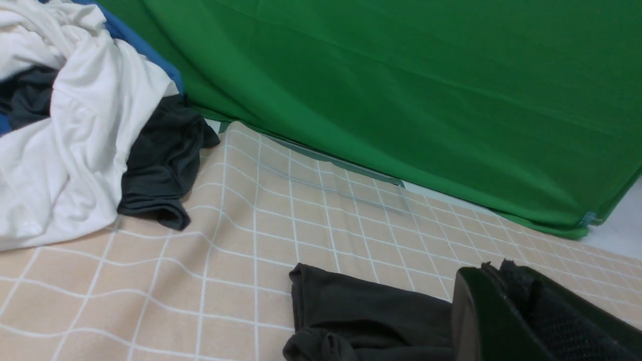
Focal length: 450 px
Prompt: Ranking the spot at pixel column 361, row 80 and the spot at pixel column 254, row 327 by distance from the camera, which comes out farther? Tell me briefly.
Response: The spot at pixel column 361, row 80.

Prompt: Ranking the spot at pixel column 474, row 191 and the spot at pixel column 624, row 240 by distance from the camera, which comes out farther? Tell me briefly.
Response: The spot at pixel column 624, row 240.

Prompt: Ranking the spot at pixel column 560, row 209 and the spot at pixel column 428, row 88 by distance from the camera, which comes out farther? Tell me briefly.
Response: The spot at pixel column 560, row 209.

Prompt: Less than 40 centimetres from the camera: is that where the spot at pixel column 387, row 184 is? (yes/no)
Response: No

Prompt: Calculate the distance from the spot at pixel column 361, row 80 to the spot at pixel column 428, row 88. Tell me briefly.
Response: Just about 9.7 centimetres.

